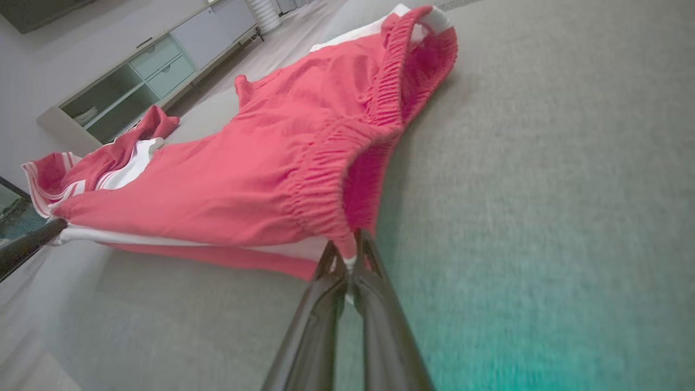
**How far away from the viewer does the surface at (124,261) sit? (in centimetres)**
23.8 centimetres

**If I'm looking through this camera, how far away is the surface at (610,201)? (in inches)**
3.9 inches

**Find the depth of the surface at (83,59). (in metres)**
1.775 metres

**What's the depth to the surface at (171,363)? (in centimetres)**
15.5 centimetres

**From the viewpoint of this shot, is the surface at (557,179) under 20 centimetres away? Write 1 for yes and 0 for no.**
1

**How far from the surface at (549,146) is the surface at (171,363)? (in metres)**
0.232 metres

